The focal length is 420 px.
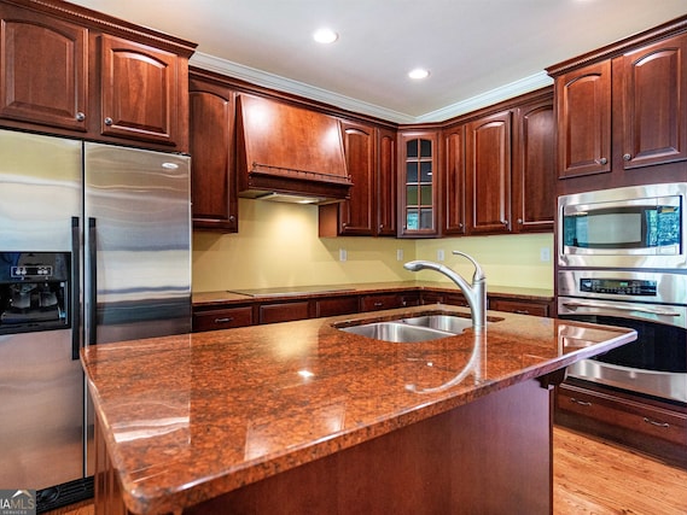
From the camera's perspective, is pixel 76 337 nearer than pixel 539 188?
Yes

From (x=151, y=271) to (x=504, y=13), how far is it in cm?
251

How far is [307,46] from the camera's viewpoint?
2.88 meters

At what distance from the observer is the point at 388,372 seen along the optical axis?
102cm

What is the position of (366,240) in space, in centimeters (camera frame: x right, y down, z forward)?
(23, -17, 427)

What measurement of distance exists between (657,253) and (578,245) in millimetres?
439

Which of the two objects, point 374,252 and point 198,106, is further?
point 374,252

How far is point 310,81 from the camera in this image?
3.51 metres

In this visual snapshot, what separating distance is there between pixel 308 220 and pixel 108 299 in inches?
79.4

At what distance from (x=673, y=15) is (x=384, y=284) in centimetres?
282

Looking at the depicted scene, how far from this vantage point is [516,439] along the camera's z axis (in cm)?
136

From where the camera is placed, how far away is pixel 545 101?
3194 mm

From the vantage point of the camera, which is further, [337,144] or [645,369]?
[337,144]

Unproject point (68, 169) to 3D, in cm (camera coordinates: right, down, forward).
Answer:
(-136, -44, 208)

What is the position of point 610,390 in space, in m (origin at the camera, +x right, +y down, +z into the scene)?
(1.67, 0.83, 2.61)

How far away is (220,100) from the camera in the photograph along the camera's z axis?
3.00 m

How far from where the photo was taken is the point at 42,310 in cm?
204

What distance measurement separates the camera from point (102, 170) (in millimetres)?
2160

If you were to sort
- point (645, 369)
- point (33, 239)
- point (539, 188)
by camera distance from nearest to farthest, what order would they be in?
point (33, 239) < point (645, 369) < point (539, 188)

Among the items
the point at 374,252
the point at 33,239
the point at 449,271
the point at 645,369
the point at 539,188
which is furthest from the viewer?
the point at 374,252

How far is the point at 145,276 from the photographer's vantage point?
89.1 inches

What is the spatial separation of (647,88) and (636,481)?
7.18ft

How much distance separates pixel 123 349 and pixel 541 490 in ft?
4.83
